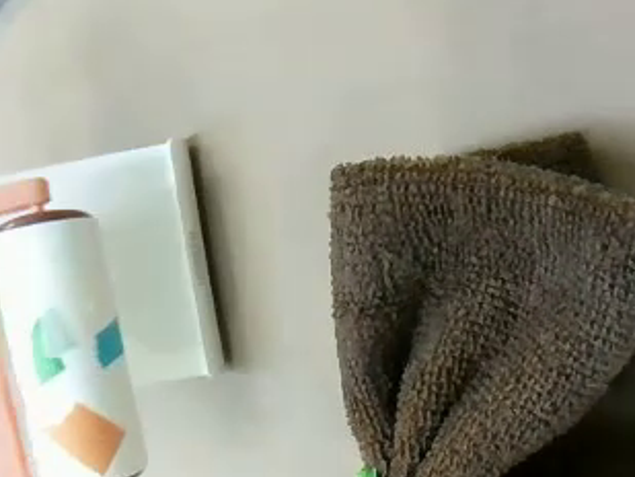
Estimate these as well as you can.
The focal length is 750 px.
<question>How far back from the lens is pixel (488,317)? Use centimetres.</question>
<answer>13.7 cm.</answer>
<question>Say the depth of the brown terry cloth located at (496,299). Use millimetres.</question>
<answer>137 mm.</answer>
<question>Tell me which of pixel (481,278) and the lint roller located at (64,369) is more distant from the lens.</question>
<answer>The lint roller located at (64,369).</answer>
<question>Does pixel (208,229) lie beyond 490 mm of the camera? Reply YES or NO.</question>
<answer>NO.</answer>
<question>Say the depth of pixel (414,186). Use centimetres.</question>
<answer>14.3 cm.</answer>
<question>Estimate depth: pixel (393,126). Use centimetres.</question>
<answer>22.8 cm.</answer>
